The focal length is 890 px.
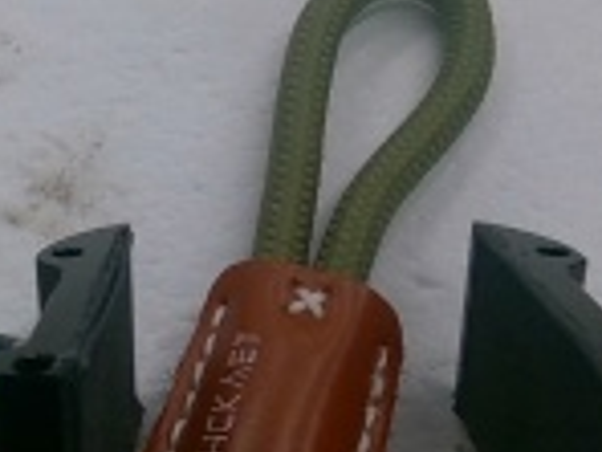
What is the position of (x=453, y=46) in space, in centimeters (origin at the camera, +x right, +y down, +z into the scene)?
(2.2, -2.6, 13.5)

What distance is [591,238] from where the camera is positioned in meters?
0.124

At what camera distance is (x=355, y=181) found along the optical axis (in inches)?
4.77

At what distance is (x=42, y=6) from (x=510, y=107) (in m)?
0.075

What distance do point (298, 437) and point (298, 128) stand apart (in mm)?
51

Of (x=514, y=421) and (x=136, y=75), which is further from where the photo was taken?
(x=136, y=75)

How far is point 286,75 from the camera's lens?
132 millimetres

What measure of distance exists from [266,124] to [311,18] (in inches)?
0.72

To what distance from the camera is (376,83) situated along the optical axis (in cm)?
13.7

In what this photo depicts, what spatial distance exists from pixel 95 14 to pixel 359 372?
0.078 m

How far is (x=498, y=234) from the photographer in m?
0.096

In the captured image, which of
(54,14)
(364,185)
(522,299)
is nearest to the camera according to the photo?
(522,299)

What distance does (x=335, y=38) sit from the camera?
13.6cm

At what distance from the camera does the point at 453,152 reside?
0.131m

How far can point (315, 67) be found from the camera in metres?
0.132

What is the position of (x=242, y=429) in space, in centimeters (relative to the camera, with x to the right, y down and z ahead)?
(-0.6, 2.1, 8.9)

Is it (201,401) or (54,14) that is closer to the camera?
(201,401)

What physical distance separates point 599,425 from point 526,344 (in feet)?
0.045

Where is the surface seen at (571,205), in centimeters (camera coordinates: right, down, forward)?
(3.7, -0.3, 12.7)

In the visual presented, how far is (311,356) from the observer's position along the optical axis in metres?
0.096

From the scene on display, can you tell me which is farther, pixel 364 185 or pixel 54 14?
pixel 54 14

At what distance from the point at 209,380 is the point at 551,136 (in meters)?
0.067

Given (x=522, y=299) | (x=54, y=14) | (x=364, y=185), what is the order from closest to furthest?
(x=522, y=299) < (x=364, y=185) < (x=54, y=14)
